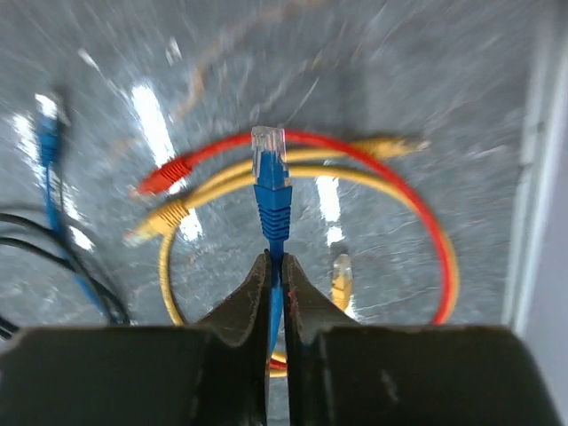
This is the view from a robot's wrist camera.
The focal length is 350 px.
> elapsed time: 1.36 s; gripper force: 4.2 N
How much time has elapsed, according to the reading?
The elapsed time is 1.36 s.
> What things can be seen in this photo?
There are blue, red, yellow and black cables with plugs on a grey marbled surface, plus the dark gripper fingers.
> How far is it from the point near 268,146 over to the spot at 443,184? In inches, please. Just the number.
5.6
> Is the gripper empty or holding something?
Holding something
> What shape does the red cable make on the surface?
The red cable bends round in a wide curved arc.
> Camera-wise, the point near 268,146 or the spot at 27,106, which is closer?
point near 268,146
